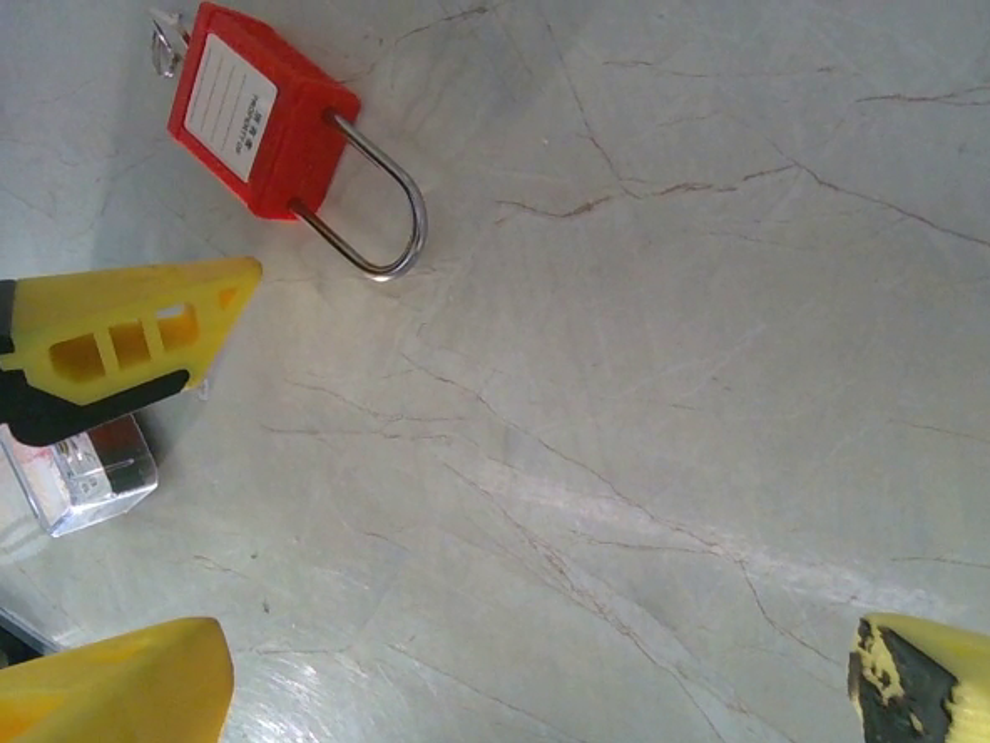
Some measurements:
What left/right and up/down correction puts the padlock dead ahead of the jaws, in inches? Tell me briefly. I'd say 2.8 inches to the left and 2.5 inches up.
What left/right and up/down correction puts the white label seen at (231, 99) dead ahead of the jaws, in inches? Tell me briefly. I'd say 3.2 inches to the left and 2.7 inches up.
Give the depth of the padlock relative to the camera. I need it in inches. Tell me briefly. 6.6 inches.
how far till the fingertips are even with the white label seen at (231, 99)
I need it in inches. Tell me briefly. 4.8 inches forward.
